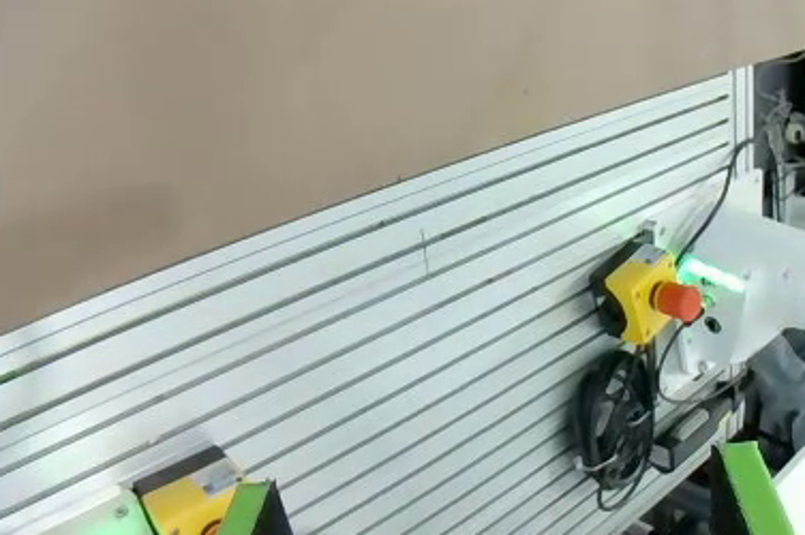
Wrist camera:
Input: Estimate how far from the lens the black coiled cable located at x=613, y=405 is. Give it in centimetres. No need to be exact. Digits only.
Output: 85
